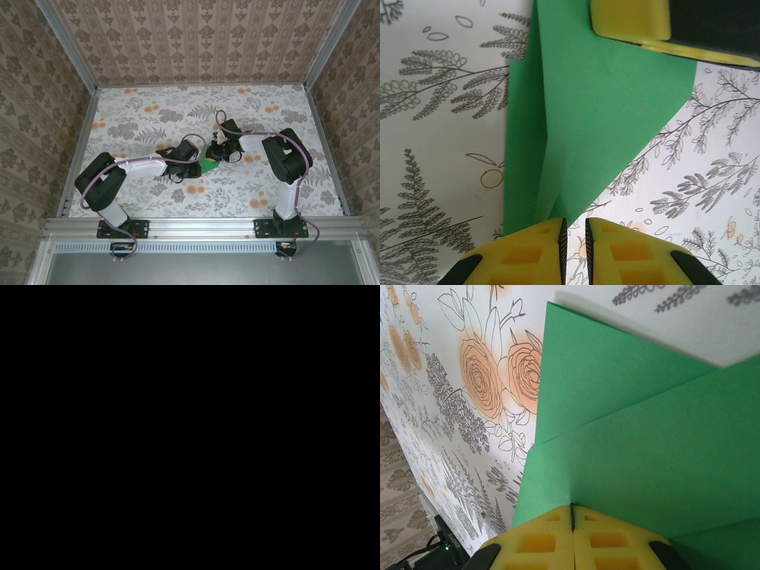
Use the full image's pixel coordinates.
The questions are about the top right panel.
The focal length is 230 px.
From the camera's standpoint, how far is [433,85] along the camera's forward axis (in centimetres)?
7.9

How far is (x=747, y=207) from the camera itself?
18.4 cm

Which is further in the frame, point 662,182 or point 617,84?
point 662,182

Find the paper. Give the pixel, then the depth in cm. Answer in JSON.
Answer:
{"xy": [600, 106], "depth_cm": 10.8}

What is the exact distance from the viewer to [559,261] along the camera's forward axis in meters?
0.071

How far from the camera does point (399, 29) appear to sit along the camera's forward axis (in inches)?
2.85

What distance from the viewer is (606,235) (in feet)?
0.240

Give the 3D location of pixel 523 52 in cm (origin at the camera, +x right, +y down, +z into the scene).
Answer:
(-1.9, -3.5, 9.0)

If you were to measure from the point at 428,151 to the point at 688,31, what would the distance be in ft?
0.305

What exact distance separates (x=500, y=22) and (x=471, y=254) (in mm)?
78

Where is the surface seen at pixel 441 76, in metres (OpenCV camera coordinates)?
(-0.045, -0.023, 0.079)

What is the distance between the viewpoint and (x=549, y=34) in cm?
9.1

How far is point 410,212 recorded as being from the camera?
0.083m

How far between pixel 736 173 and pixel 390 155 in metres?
0.203

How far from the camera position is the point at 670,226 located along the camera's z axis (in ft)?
0.481

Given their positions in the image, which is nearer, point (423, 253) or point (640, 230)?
point (423, 253)

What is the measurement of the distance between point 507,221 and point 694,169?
0.383ft

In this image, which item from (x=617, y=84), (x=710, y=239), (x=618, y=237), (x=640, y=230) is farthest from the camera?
(x=710, y=239)
